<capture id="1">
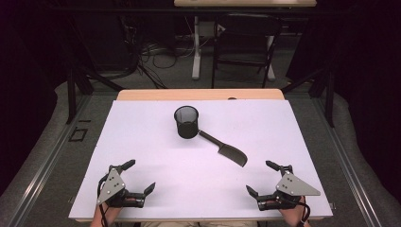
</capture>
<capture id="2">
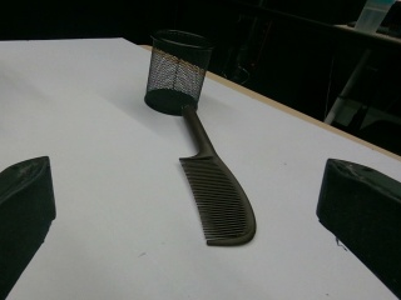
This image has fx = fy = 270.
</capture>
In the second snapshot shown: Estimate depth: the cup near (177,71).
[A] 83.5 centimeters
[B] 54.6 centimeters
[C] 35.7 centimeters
[C] 35.7 centimeters
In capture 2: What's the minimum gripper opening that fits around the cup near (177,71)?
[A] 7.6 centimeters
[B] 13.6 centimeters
[A] 7.6 centimeters
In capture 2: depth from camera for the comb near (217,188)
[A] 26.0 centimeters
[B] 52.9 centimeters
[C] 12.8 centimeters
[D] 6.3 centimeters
[A] 26.0 centimeters
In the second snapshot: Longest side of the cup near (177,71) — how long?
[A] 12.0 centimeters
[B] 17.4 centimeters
[A] 12.0 centimeters
